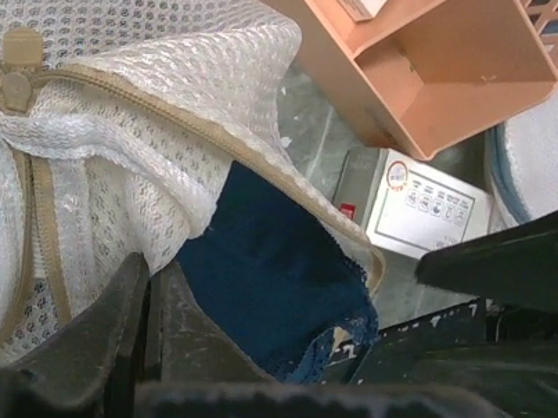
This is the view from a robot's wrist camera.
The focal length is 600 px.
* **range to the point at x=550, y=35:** 0.361 meters
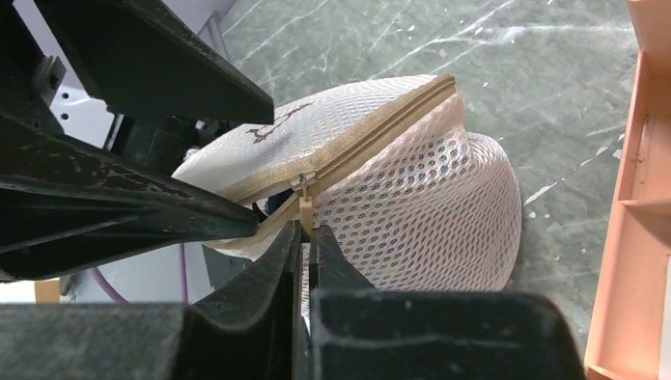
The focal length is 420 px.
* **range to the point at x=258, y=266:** 0.100 meters
